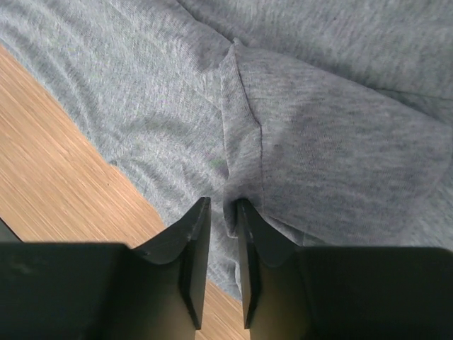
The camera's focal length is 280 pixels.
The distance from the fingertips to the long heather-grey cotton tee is 0.06 m.
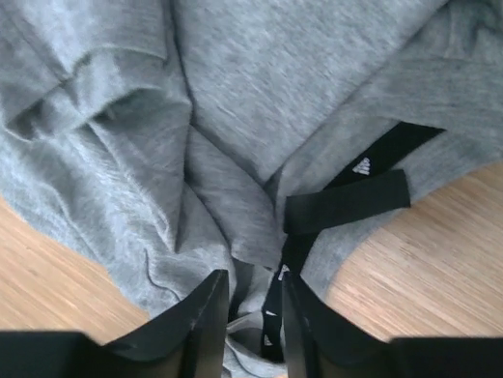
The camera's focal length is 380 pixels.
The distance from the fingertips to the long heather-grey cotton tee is 0.07 m.
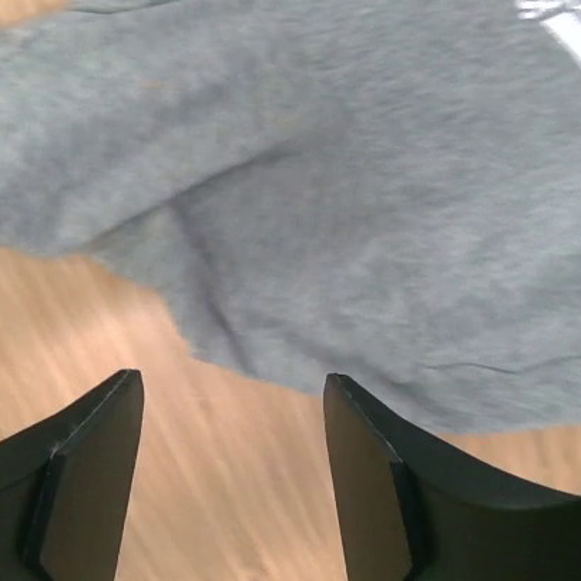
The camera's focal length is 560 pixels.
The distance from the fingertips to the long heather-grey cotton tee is 0.13 m.
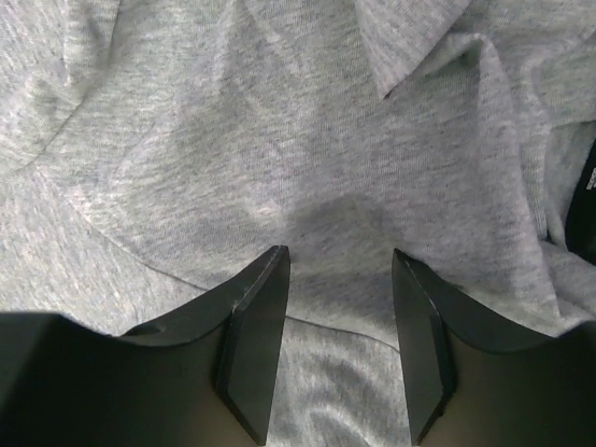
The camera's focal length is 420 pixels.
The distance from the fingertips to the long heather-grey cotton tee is 0.07 m.
